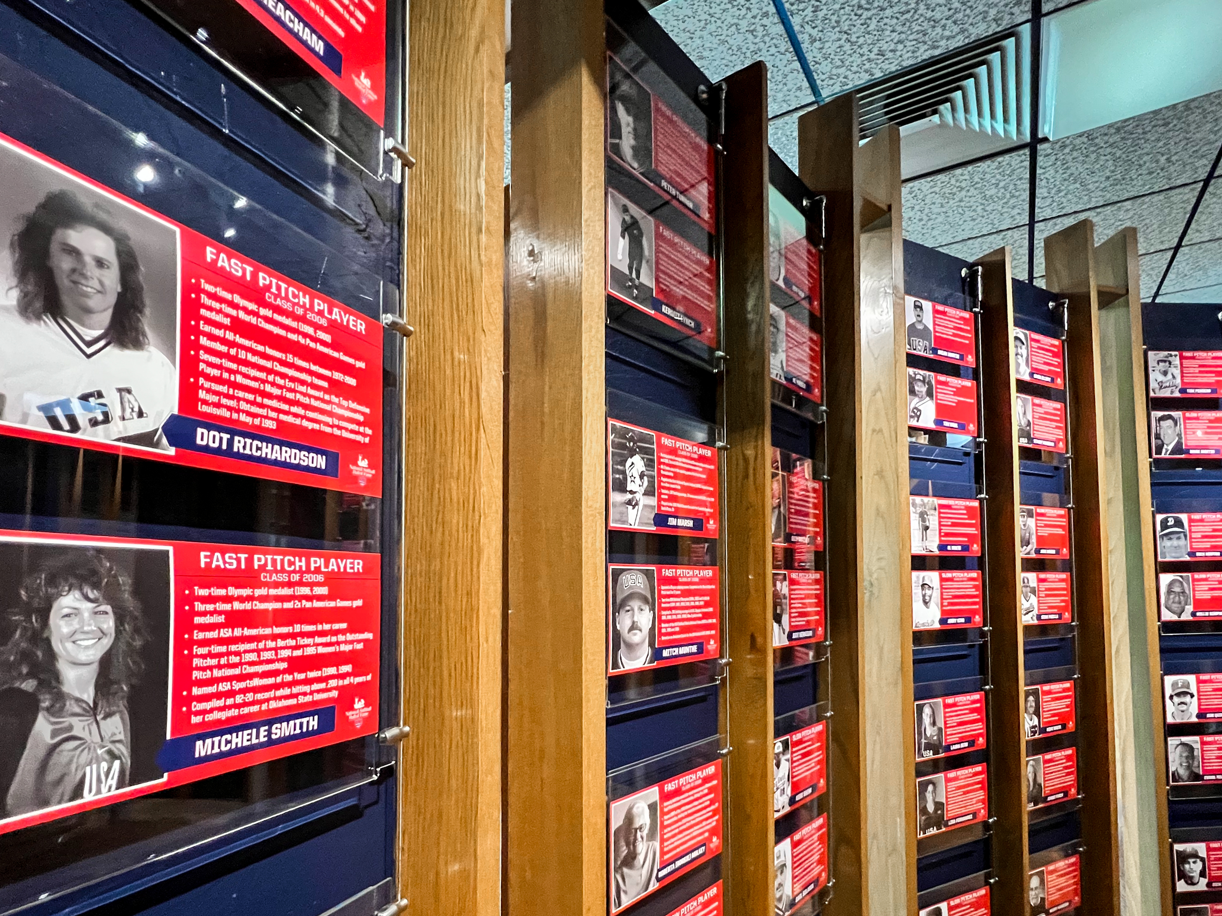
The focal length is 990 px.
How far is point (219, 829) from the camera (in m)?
0.867
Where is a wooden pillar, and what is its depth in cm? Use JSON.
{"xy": [745, 543], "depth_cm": 166.2}
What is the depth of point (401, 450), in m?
1.066
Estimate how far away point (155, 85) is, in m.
0.850
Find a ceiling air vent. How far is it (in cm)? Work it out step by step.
Location: (955, 103)
Endpoints: (861, 138), (1031, 74)
Span in the image = sqrt((1031 - 861)^2 + (138 - 74)^2) = 182 px
Actual span: about 48.7 cm
Depth = focal length * actual span / span in the image = 990 * 48.7 / 182 = 264.9 cm
